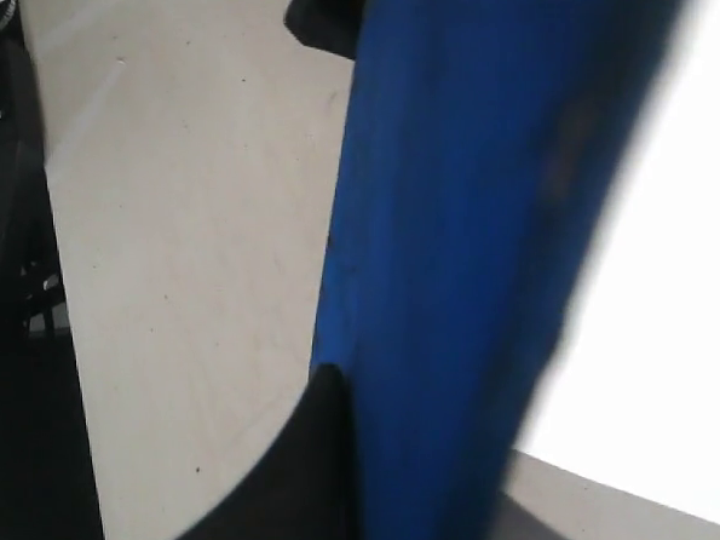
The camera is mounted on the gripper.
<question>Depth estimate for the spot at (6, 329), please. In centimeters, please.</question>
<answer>Looks like 53.4 cm.</answer>
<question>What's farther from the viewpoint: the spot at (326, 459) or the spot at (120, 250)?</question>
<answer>The spot at (120, 250) is further.</answer>
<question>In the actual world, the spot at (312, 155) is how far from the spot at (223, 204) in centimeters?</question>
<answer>Straight line: 7.3 cm.</answer>
